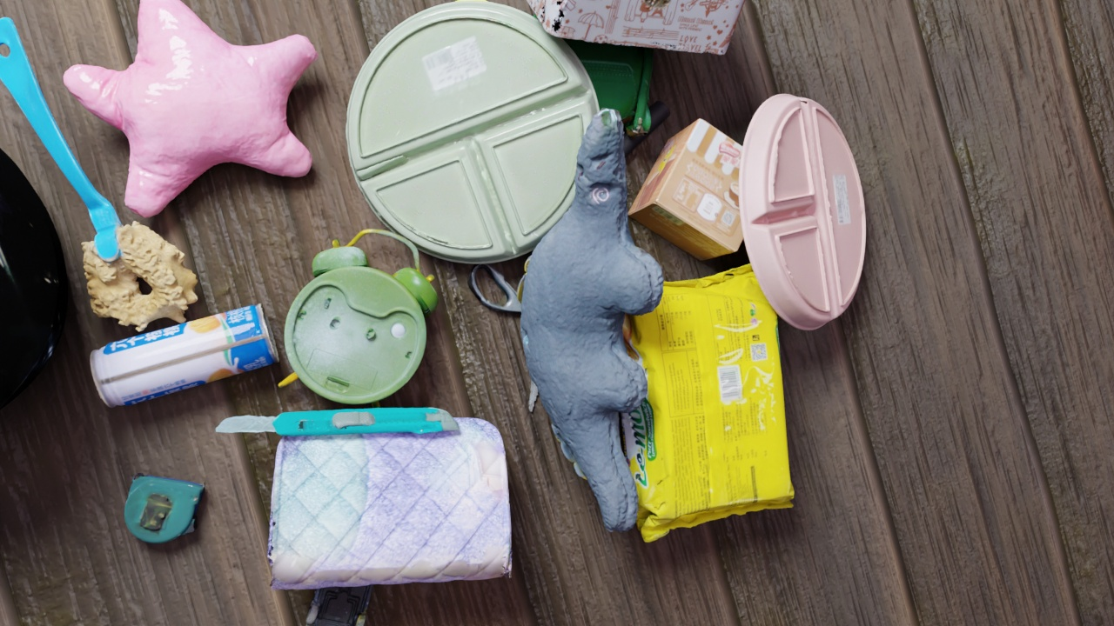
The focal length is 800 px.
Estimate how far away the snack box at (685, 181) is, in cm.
77.4
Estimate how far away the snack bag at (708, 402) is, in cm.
74.5
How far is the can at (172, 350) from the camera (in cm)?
66.0
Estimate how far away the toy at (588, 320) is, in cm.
69.1
